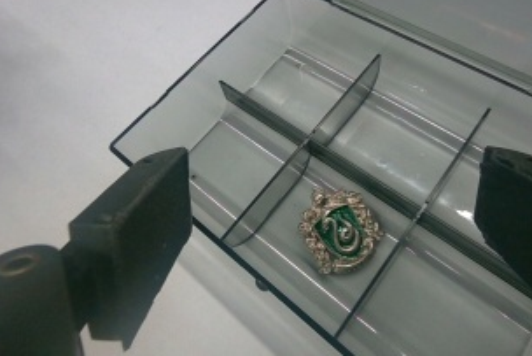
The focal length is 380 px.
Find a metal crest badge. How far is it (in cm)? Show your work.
Position in the image: (342, 232)
Endpoints: (313, 191), (359, 264)
Span in the image = √((359 - 313)² + (264 - 191)²) = 86 px
True span ≈ 3.7 cm
Depth = focal length · true span / span in the image = 380 · 3.7 / 86 = 16.3 cm
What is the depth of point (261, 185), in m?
0.194
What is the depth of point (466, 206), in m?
0.174
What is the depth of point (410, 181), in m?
0.183
